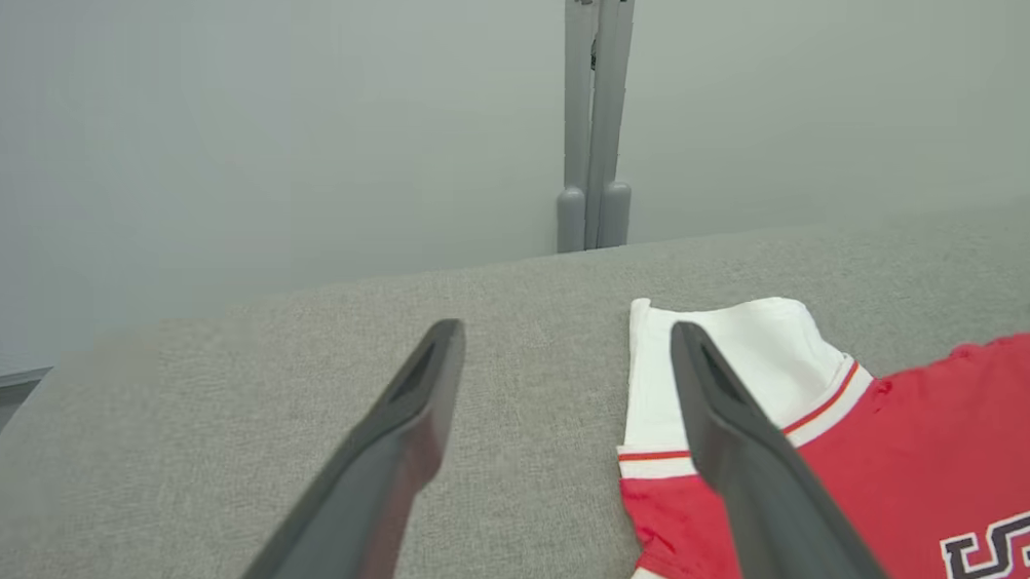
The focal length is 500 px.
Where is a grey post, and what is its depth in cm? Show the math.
Position in the image: (595, 111)
Endpoints: (565, 103), (623, 105)
Size in the image = √((623 - 565)² + (105 - 103)²) = 58 px
Physical size ≈ 7.4 cm
Distance from the camera = focal length · physical size / size in the image = 500 · 7.4 / 58 = 63.8 cm
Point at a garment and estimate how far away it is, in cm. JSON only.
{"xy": [975, 450], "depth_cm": 26.6}
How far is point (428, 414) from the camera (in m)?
0.085
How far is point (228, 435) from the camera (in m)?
0.286
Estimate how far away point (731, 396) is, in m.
0.086
